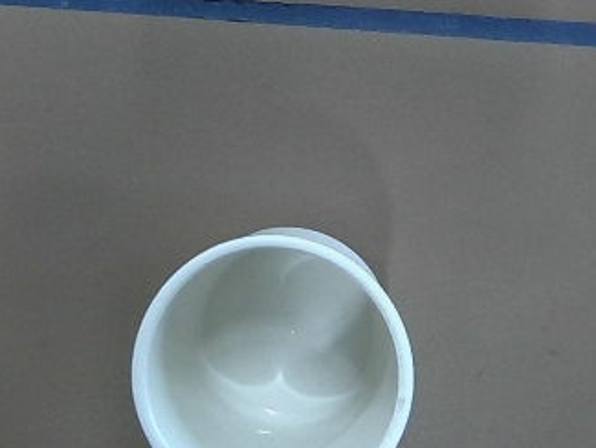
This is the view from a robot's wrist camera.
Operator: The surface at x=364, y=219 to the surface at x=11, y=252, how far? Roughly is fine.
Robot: 16 cm
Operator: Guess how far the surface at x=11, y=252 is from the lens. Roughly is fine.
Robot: 38 cm
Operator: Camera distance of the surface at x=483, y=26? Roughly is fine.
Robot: 36 cm
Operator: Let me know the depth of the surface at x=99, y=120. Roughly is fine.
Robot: 37 cm
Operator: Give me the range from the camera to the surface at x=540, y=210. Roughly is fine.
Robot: 37 cm
